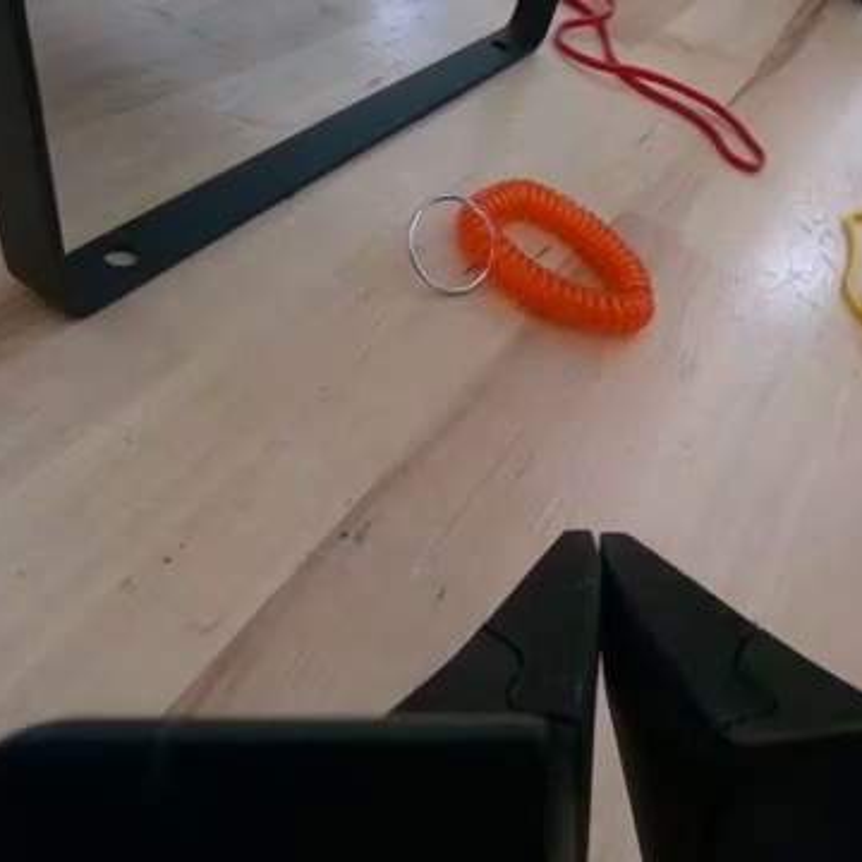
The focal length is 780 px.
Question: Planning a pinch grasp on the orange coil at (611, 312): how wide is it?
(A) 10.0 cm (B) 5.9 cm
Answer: (B)

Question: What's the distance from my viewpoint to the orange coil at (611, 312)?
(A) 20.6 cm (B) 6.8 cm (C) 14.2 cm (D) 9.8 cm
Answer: (A)

